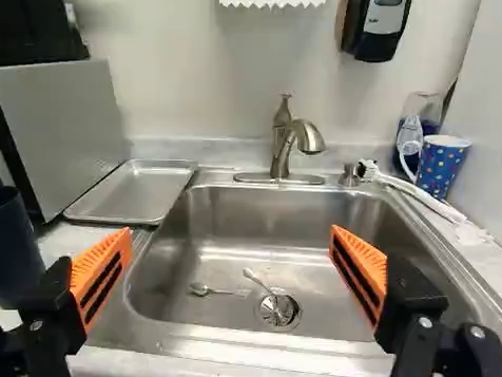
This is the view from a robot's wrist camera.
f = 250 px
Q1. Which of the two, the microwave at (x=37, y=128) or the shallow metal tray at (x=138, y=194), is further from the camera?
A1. the shallow metal tray

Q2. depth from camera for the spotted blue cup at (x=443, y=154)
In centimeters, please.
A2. about 56.2 centimeters

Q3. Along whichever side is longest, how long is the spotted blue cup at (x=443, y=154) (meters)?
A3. about 0.137 meters

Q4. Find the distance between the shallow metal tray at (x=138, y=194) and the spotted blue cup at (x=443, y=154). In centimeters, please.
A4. about 73.4 centimeters

